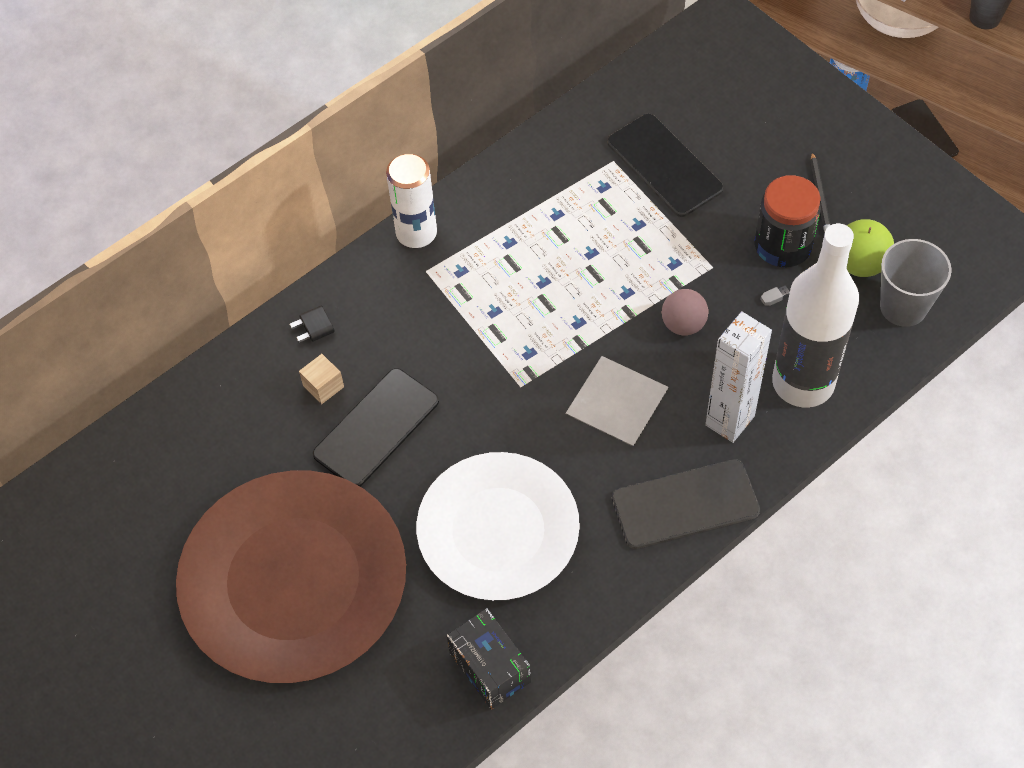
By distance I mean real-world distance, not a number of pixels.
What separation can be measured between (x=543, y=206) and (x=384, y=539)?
512 millimetres

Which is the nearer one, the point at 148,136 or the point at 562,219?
the point at 562,219

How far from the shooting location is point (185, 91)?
331.9 cm

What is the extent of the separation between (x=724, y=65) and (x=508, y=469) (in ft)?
2.25

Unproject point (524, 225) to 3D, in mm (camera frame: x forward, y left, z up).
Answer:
(2094, -16, 204)

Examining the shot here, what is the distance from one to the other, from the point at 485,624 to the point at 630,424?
326mm

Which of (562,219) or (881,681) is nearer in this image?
(562,219)

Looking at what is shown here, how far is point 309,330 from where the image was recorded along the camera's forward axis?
79.01 inches

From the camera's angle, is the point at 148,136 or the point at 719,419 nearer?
the point at 719,419

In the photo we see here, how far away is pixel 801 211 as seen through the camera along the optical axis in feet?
6.44

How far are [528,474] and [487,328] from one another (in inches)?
8.51

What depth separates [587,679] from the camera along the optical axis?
8.733 feet

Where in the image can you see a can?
[412,200]

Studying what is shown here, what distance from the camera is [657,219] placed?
2093 mm

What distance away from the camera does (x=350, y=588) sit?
1844mm

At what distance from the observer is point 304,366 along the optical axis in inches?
78.68

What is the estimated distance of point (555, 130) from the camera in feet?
7.12

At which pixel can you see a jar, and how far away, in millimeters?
(787,221), 1965 millimeters

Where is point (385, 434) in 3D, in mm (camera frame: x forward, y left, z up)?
(1938, 151, -60)
